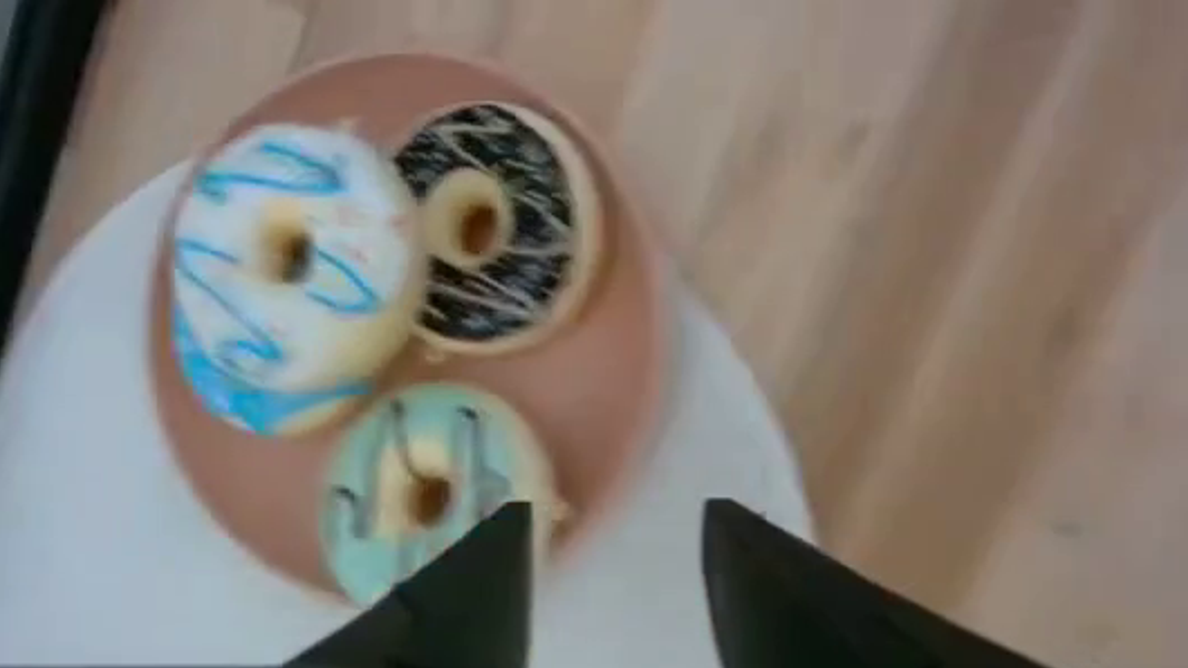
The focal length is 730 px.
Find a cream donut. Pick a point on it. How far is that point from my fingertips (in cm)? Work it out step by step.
Where the fingertips would meet: pixel (624, 539), depth ≈ 11.0 cm
Cream donut: pixel (299, 267), depth ≈ 21.7 cm
Ahead = object depth − fingertip depth = 21.7 − 11.0 = 10.7 cm
Right of the fingertips ≈ -8.7 cm
Down from the fingertips ≈ -6.2 cm
Straight-line distance = √(ahead² + right² + down²) = √(10.7² + (-8.7)² + (-6.2)²) = 15.1 cm
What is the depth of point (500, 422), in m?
0.228
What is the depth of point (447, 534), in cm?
22.4
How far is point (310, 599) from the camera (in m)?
0.287
